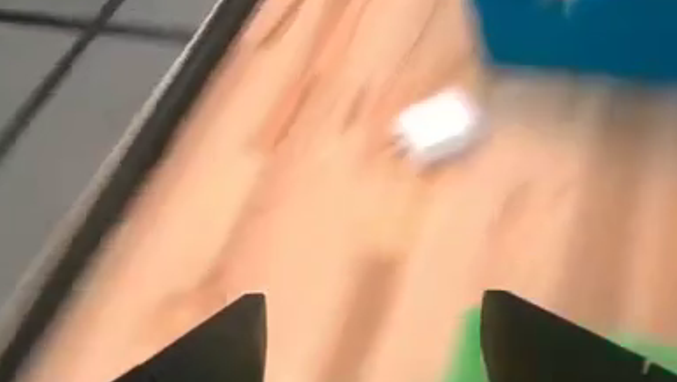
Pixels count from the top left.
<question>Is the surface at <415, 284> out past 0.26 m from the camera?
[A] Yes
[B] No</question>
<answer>A</answer>
